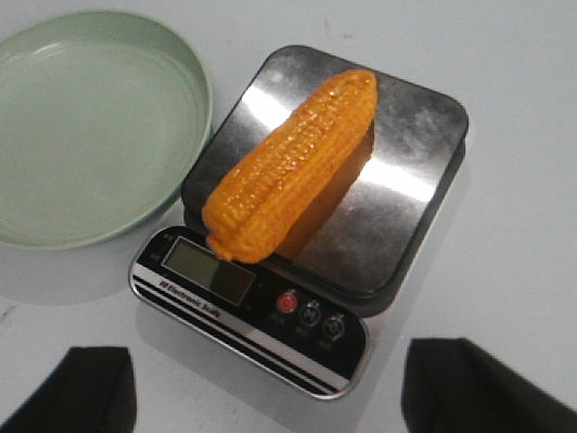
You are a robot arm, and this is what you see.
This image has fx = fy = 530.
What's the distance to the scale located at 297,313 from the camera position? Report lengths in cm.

29.7 centimeters, roughly.

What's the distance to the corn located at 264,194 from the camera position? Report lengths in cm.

26.9 centimeters, roughly.

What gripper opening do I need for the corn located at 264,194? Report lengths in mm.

I'd put it at 42 millimeters.

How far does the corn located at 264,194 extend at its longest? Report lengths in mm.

Probably 135 millimeters.

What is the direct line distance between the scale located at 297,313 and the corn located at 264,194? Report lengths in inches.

Just about 2.8 inches.

